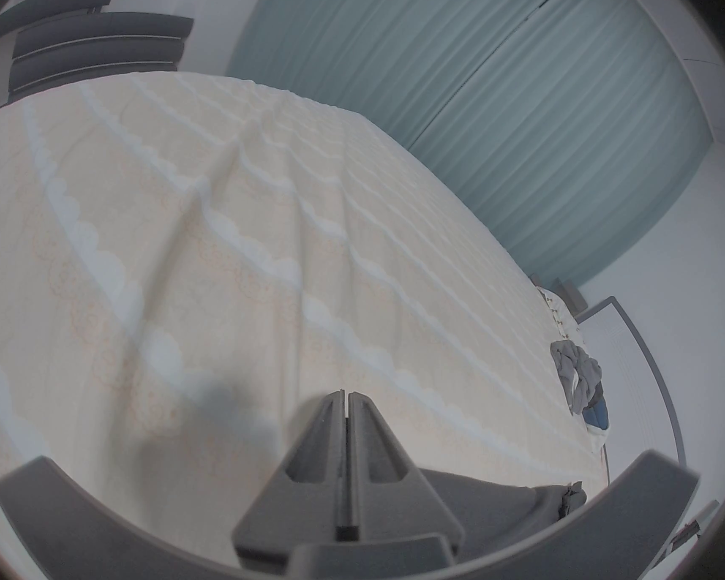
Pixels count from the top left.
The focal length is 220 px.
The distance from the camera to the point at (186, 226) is 9.8cm.
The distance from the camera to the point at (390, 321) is 16.8cm.
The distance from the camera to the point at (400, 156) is 67.1cm.
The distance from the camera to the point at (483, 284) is 38.6cm.
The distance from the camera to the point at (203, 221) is 11.0cm.
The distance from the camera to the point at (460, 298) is 27.9cm.
